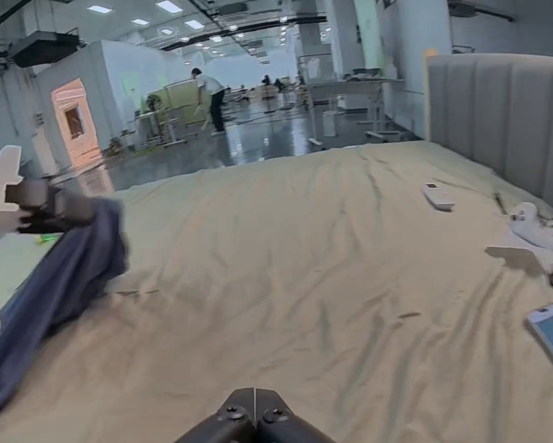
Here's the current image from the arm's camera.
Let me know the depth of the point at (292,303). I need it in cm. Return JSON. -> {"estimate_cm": 39.4}
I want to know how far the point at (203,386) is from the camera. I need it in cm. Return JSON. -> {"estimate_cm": 28.5}
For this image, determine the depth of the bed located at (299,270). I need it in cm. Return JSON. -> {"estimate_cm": 46.1}
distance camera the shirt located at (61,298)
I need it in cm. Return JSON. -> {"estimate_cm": 37.3}
